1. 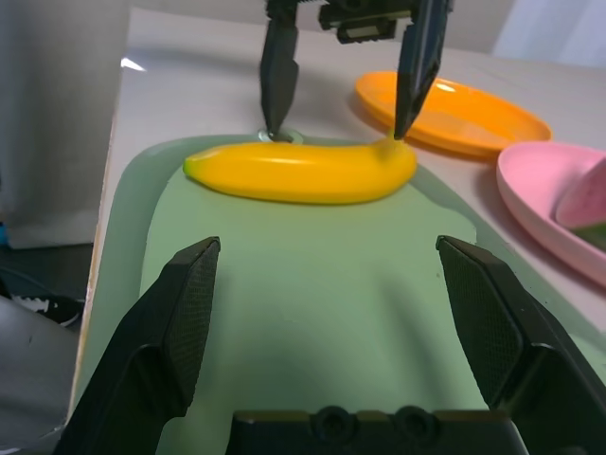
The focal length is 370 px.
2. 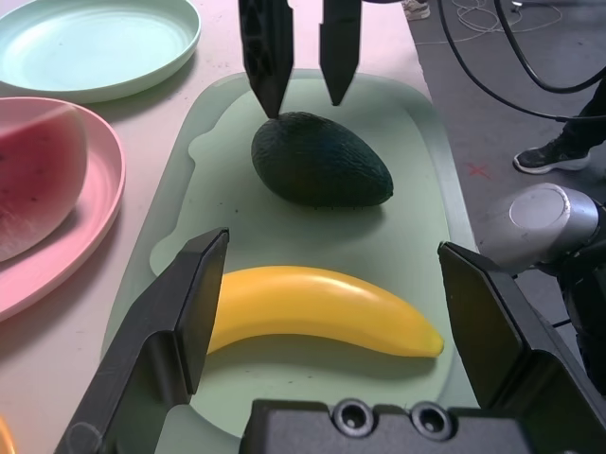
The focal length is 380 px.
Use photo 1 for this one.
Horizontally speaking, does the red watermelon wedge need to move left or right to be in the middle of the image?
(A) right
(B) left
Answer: (B) left
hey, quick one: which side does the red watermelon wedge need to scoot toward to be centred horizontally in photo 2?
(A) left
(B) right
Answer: (B) right
